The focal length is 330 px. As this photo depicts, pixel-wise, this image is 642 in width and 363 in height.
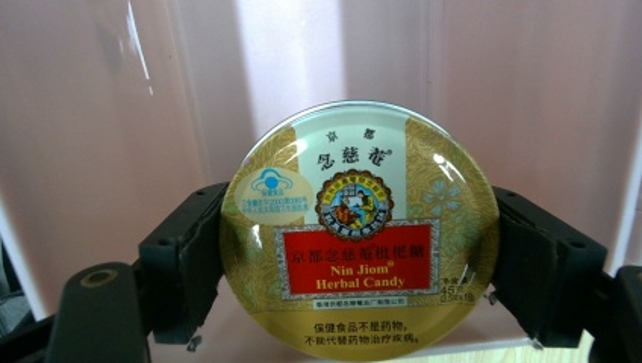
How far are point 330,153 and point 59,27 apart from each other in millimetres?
193

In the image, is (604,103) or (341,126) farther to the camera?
(604,103)

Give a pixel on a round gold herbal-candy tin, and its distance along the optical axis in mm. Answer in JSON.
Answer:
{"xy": [359, 230], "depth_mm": 69}

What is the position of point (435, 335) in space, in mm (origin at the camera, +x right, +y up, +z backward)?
(26, -35, -75)

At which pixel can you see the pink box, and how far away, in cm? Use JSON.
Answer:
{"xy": [137, 114], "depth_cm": 19.1}

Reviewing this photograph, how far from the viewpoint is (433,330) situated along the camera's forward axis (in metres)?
0.07

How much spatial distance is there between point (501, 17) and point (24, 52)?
26.3cm

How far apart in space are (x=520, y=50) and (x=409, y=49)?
0.07 meters

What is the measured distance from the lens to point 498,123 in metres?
0.20

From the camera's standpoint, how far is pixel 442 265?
0.232 feet

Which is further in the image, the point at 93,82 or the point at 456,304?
the point at 93,82

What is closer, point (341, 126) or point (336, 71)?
point (341, 126)

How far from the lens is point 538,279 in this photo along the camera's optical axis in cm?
6.5

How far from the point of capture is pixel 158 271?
2.43 inches

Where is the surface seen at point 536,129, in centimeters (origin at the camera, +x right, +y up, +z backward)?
(13.7, 3.3, -20.8)

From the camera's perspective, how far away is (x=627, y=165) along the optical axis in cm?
21.9

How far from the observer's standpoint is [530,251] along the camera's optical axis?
67 mm

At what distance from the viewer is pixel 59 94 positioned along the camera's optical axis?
0.18m

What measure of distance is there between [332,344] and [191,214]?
0.144 ft
